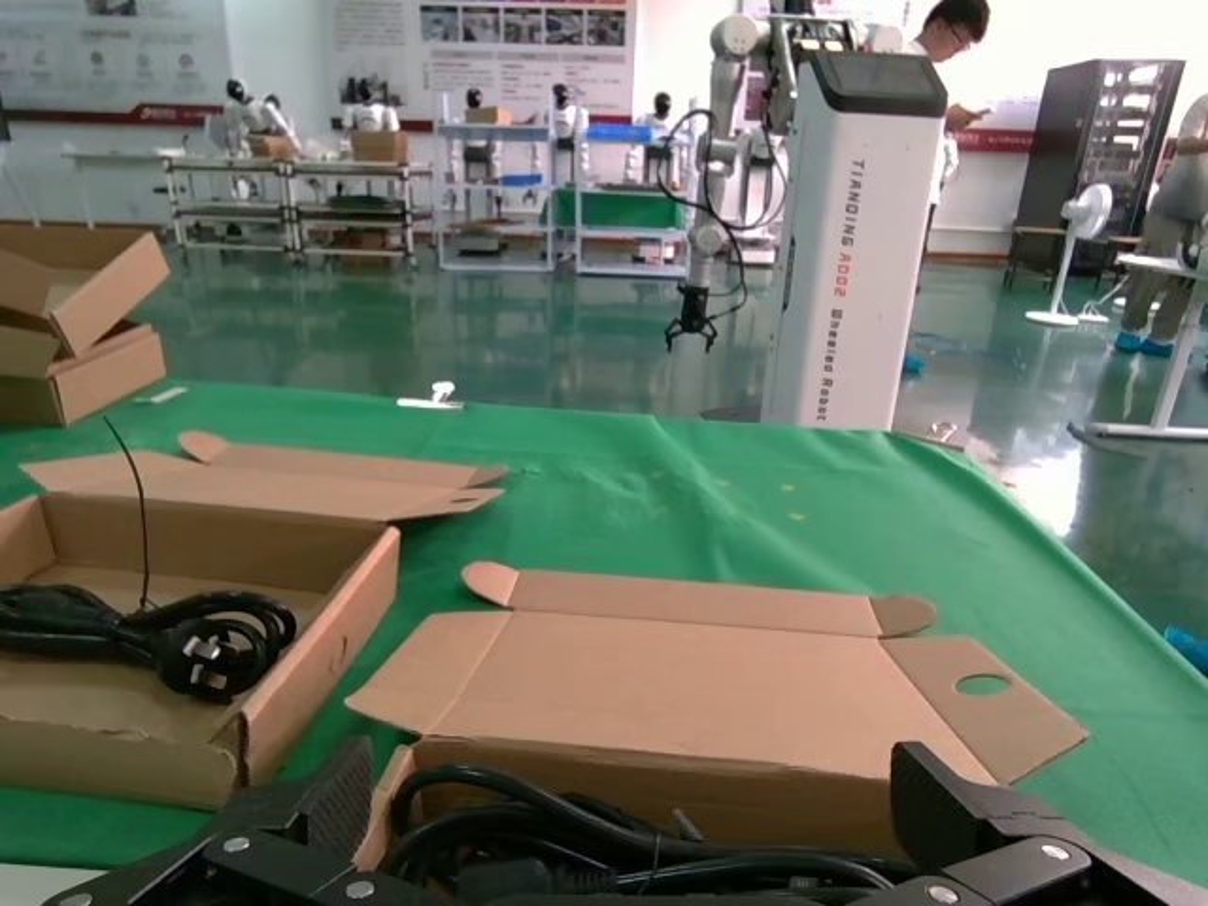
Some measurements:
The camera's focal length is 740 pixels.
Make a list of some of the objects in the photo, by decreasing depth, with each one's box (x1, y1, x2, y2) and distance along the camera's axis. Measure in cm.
- metal workbench: [162, 157, 432, 262], 533.7 cm
- black server rack: [1015, 60, 1185, 272], 448.4 cm
- white electric fan: [1025, 183, 1114, 327], 424.4 cm
- open cardboard box: [0, 225, 168, 425], 71.2 cm
- open cardboard box: [0, 432, 502, 806], 46.8 cm
- black power cable: [0, 419, 298, 704], 37.0 cm
- open cardboard box: [347, 562, 1087, 855], 34.3 cm
- black power cable: [383, 764, 914, 906], 26.7 cm

